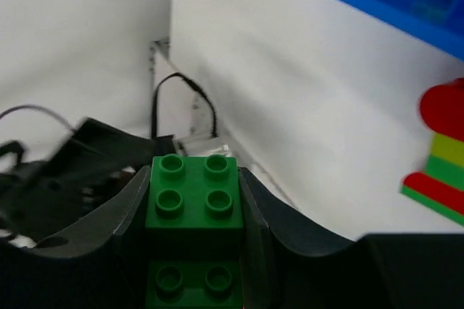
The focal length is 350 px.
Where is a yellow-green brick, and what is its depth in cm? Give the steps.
Location: (455, 152)
Endpoints: (452, 163), (459, 141)
Size in pixels = √((459 - 452)² + (163 - 141)²) = 23 px
Physical size ≈ 1.8 cm
Depth = focal length × physical size / size in pixels = 350 × 1.8 / 23 = 27.4 cm
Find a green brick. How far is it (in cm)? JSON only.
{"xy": [176, 283], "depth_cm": 11.2}
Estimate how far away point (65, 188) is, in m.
0.266
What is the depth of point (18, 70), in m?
0.748
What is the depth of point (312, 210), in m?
0.467
